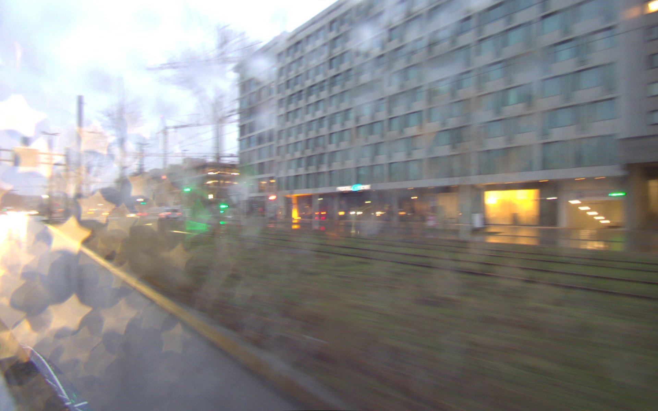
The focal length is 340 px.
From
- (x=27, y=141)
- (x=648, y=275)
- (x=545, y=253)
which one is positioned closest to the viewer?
(x=648, y=275)

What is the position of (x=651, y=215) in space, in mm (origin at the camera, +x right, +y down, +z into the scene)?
(31735, 1107, 33098)

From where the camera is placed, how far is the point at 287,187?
6139 cm

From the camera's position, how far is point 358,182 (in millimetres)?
48223

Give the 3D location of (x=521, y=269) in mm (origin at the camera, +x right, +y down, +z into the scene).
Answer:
(4231, 1354, 7325)

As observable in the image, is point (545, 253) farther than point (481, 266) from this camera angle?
Yes

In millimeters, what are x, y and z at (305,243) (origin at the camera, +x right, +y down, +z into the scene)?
(-703, 1475, 13316)

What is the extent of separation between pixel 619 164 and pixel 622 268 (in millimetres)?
25488

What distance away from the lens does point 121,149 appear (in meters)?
15.3

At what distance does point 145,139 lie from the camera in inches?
624

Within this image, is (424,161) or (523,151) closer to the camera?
(523,151)

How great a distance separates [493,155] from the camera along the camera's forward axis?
33.8 metres

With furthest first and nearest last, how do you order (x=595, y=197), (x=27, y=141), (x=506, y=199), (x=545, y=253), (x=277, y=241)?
(x=506, y=199) > (x=27, y=141) > (x=595, y=197) > (x=277, y=241) > (x=545, y=253)

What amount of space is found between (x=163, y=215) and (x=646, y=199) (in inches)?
2410

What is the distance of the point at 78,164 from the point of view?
26.4 meters

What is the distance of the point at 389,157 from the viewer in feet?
144

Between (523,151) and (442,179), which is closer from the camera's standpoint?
(523,151)

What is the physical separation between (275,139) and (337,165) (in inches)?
713

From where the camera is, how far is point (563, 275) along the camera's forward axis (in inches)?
268

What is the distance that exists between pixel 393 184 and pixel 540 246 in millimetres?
30247

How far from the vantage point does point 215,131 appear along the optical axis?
7.37 metres

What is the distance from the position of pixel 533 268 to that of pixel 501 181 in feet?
94.3

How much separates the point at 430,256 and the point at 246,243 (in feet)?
23.8
